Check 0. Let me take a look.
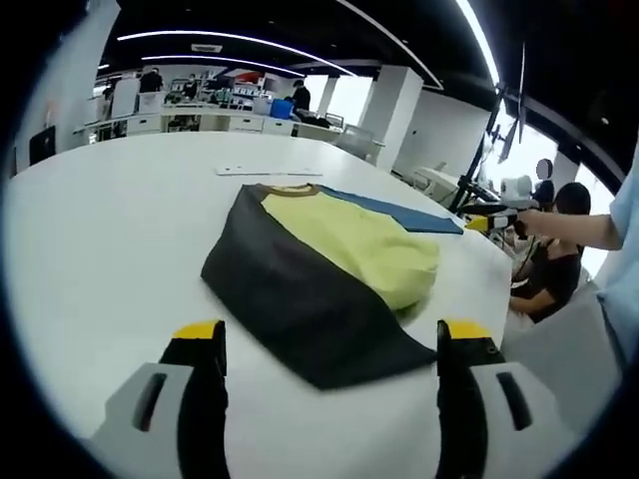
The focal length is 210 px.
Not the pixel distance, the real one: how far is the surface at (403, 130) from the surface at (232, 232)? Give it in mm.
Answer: Close to 4842 millimeters.
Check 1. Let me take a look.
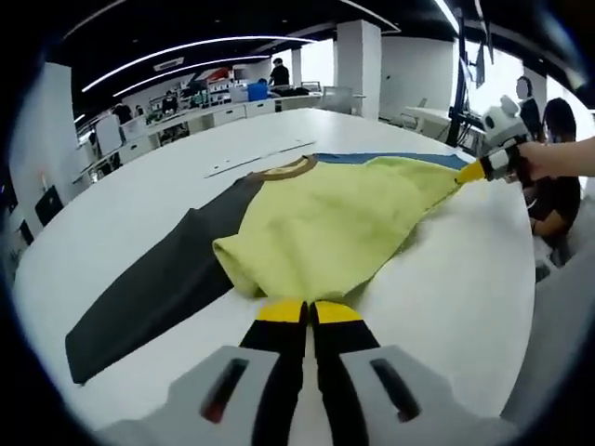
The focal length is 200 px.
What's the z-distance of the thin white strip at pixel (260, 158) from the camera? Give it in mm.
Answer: I'd estimate 417 millimeters.
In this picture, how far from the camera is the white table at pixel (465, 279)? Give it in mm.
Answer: I'd estimate 154 millimeters.
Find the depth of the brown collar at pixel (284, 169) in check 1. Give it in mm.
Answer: Somewhere near 348 millimeters.
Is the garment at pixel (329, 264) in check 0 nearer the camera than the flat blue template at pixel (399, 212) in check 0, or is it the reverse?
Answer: The garment is the nearer one.
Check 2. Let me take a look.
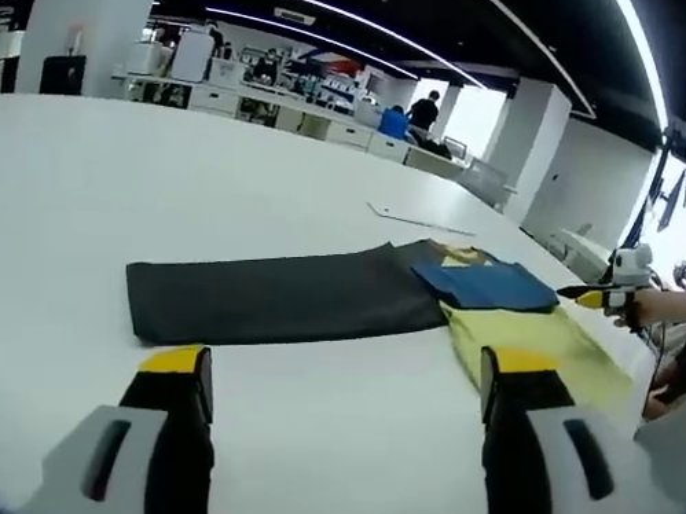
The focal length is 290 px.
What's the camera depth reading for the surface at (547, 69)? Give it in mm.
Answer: Somewhere near 2782 millimeters.
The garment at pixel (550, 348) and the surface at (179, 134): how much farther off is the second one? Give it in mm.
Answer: by 241 millimeters
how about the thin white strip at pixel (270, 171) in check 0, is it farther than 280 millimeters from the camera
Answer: Yep.
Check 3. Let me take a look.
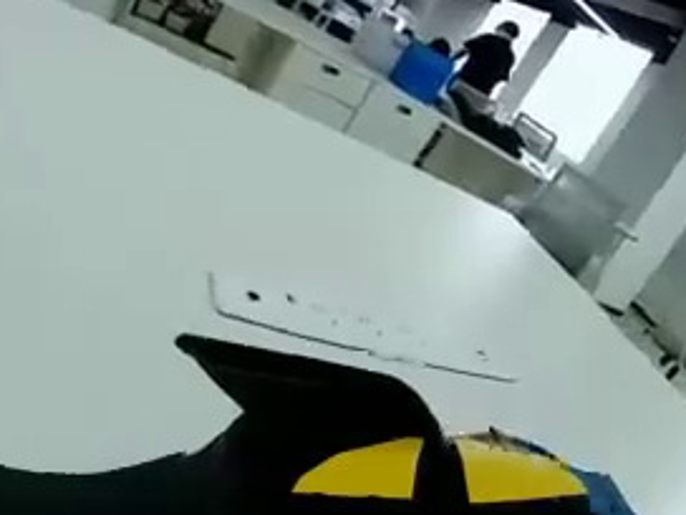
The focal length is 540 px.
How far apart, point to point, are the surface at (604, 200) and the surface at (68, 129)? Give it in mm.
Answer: Best guess: 2803 millimeters.
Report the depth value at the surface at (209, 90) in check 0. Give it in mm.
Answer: That's 3900 millimeters.
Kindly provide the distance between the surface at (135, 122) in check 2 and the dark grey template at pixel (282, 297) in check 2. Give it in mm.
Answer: The distance is about 653 millimeters.
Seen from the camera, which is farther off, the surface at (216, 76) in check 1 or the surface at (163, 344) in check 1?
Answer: Looks like the surface at (216, 76) in check 1.
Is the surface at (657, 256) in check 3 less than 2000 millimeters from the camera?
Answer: Nope.
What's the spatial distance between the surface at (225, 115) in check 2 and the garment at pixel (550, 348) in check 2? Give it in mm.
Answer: Roughly 2276 millimeters in a straight line.
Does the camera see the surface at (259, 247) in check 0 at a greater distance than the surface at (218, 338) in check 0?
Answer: Yep.
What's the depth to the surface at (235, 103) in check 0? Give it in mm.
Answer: 4404 millimeters from the camera.
